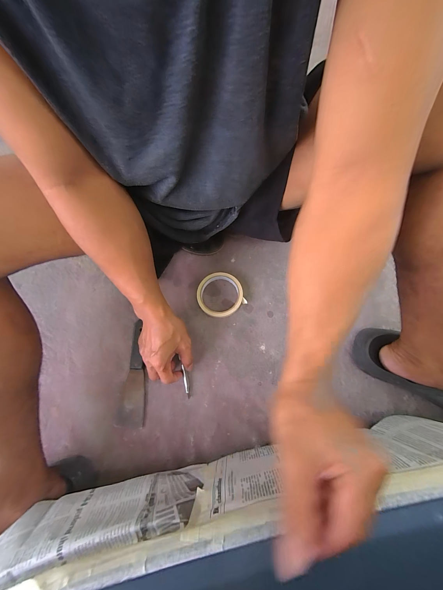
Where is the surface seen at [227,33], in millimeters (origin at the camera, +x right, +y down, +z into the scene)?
(4, -194, 164)

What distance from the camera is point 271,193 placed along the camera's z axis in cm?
34.6

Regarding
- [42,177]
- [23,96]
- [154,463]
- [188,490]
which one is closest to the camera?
[23,96]

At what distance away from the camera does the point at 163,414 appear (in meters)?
0.41

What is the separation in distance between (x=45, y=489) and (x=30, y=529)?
2.32 inches

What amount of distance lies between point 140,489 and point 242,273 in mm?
397

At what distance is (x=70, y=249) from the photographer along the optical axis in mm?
325

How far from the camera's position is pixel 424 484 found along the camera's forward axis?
0.717 feet

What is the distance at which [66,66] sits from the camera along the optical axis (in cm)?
17.0

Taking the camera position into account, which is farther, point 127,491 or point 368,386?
point 368,386

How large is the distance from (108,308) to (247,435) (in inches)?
14.58

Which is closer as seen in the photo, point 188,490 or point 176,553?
point 176,553

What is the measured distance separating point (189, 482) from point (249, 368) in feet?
0.65

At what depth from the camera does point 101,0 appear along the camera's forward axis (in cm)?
14.6

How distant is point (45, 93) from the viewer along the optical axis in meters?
0.19

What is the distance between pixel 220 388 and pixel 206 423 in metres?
0.07

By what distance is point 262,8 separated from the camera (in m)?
0.14

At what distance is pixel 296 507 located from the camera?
0.523ft

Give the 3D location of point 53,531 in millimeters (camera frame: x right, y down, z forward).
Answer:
(-197, 278, 261)

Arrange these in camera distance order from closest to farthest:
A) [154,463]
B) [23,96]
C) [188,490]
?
[23,96] → [188,490] → [154,463]

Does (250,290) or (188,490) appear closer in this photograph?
(188,490)

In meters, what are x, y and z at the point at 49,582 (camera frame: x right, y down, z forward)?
(-0.160, 0.267, 0.206)

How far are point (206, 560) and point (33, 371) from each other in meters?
0.33
